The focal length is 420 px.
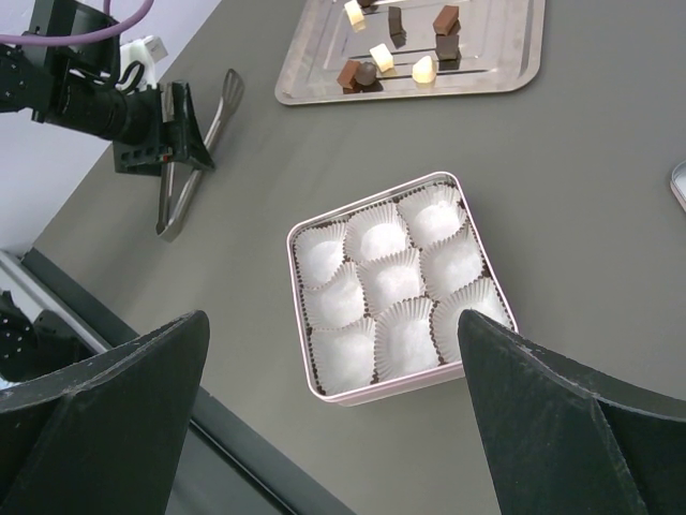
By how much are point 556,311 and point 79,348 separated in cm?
55.8

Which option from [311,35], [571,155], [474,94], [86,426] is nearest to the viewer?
[86,426]

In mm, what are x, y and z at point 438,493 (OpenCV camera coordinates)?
(81, 194, 349)

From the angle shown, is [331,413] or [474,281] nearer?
[474,281]

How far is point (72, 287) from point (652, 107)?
75.4cm

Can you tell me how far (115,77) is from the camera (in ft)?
1.473

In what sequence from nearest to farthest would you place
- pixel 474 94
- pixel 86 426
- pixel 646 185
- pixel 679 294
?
pixel 86 426
pixel 679 294
pixel 646 185
pixel 474 94

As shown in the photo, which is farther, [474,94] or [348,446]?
[474,94]

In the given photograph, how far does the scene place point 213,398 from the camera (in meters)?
0.458

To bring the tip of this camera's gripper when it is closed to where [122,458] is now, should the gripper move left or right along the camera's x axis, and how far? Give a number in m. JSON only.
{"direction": "left", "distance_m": 0.044}

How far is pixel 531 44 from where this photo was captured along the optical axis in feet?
1.612

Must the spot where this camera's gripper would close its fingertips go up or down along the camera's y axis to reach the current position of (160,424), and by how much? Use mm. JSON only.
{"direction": "down", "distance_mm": 22}

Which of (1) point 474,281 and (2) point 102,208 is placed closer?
(1) point 474,281

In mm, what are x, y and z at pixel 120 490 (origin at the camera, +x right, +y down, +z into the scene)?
(-48, 49, 89)

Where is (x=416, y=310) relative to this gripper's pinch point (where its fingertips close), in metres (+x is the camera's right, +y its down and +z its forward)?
(0.072, 0.026, 0.242)

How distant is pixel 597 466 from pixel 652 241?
38.5 cm

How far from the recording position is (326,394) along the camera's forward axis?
379 mm

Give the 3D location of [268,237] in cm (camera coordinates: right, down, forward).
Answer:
(-9.1, -2.9, 51.4)

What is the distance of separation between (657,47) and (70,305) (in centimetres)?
79.4

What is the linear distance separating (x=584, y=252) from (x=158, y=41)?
547mm

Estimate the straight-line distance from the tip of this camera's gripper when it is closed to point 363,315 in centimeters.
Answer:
25.2

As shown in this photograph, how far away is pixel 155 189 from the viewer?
2.039ft

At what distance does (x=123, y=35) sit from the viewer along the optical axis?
724 millimetres

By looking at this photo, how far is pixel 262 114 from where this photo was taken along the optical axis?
60.7 centimetres

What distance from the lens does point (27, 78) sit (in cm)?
37.4

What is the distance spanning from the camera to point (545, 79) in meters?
0.474

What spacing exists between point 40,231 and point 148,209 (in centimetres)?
28.9
